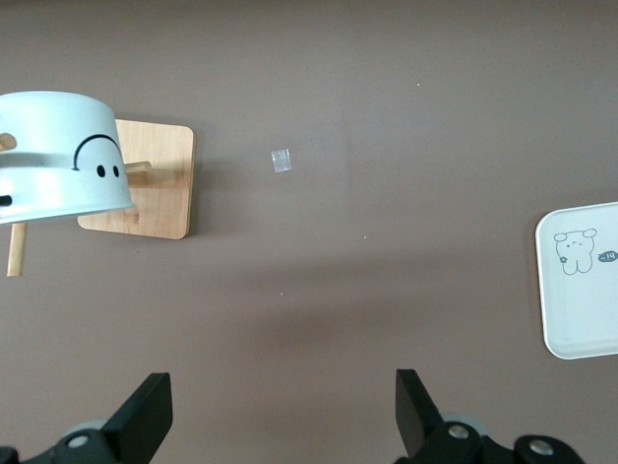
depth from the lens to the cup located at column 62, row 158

about 27 cm

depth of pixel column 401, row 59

about 53 cm

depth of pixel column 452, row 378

about 56 cm

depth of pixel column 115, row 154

about 31 cm

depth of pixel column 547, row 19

about 51 cm

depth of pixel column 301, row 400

about 58 cm

